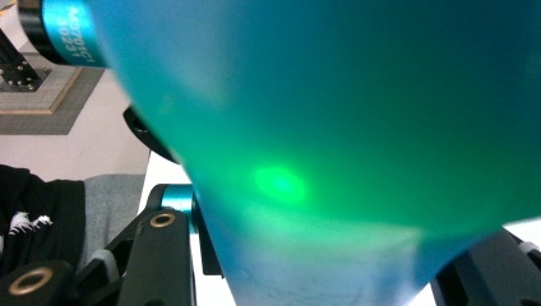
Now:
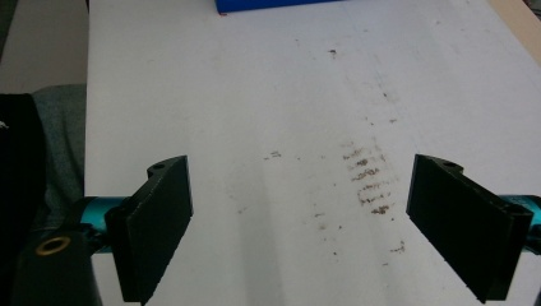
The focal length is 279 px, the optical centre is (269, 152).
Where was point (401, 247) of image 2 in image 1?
out of view
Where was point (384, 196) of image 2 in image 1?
out of view
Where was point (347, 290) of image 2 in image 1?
out of view
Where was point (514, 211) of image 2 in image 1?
on the gripper
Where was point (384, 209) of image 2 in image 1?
out of view
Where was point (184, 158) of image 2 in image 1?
on the gripper
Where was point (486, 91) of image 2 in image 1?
out of view
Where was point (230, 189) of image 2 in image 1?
out of view
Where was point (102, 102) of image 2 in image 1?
hidden
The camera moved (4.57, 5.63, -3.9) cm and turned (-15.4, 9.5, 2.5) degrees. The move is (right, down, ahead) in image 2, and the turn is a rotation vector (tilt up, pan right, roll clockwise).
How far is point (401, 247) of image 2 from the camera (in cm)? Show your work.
In image 1: out of view, so can't triangulate
Depth by eye ~ 22.9 cm
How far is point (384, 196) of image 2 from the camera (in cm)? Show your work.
In image 1: out of view, so can't triangulate
Depth by eye ~ 24.6 cm
